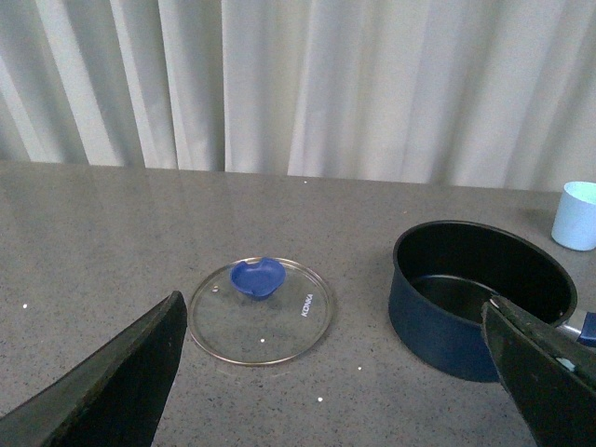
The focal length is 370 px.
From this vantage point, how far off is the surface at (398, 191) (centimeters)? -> 70.3 cm.
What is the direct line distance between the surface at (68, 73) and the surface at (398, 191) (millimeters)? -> 645 mm.
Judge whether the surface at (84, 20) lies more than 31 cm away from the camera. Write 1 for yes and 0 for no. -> 1
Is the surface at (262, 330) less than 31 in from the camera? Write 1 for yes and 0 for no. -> 1
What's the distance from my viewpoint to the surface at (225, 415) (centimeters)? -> 32.1 cm.
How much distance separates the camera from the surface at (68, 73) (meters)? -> 0.671 m.
